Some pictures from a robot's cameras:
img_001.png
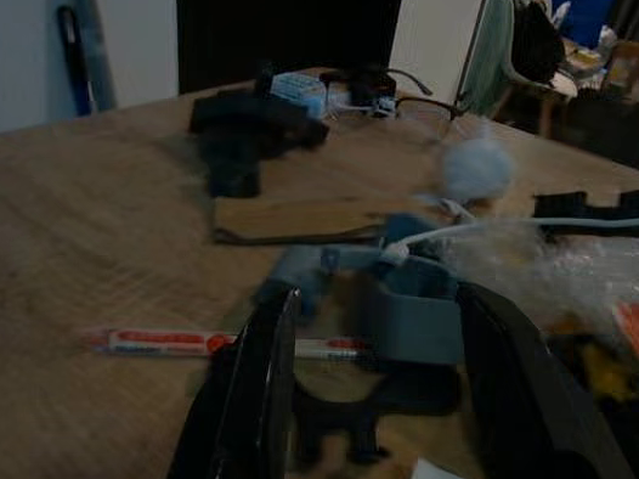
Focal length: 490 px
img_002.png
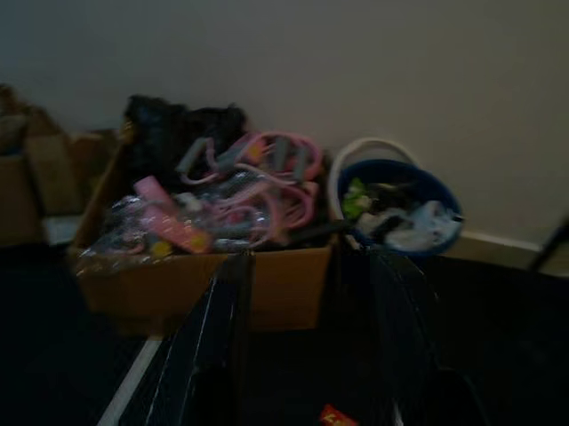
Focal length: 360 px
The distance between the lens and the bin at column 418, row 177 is 91 cm.
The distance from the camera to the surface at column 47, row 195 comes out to 98 cm.
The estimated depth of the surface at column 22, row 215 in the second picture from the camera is 98 cm.
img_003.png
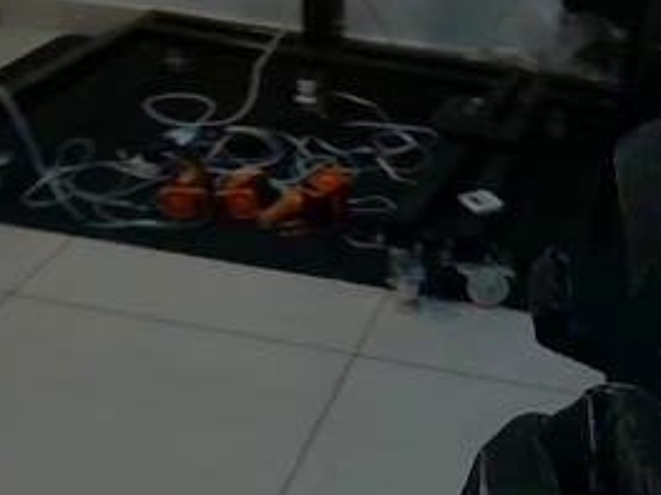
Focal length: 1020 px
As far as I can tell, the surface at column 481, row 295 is 157 cm from the camera.
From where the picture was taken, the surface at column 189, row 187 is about 183 cm away.
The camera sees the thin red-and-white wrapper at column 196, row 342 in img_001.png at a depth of 22 cm.
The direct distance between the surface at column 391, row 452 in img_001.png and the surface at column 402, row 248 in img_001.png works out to 8 cm.
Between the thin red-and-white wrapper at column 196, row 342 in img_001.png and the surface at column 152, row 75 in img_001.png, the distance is 72 cm.
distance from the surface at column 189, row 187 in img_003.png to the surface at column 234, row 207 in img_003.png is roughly 9 cm
